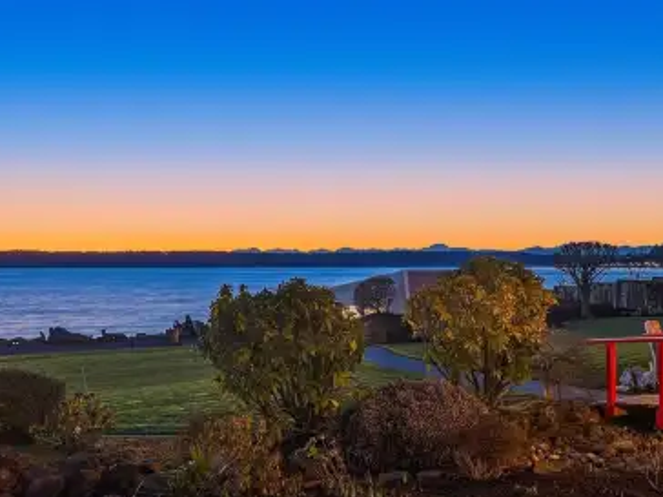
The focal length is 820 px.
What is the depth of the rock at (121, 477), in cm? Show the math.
Endpoints: (99, 480), (140, 480)
Real size ≈ 31.6 cm
Apparent size = 140 − 99 = 41 px
Distance from the camera = focal length × real size ÷ apparent size = 820 × 31.6 ÷ 41 = 632.0 cm
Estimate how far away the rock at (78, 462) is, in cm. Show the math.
Endpoints: (63, 466), (98, 460)
Real size ≈ 29.8 cm
Apparent size = √((98 − 63)² + (466 − 460)²) = 36 px
Distance from the camera = focal length × real size ÷ apparent size = 820 × 29.8 ÷ 36 = 678.8 cm
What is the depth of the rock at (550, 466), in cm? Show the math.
Endpoints: (532, 469), (567, 465)
Real size ≈ 28.7 cm
Apparent size = √((567 − 532)² + (469 − 465)²) = 35 px
Distance from the camera = focal length × real size ÷ apparent size = 820 × 28.7 ÷ 35 = 672.4 cm
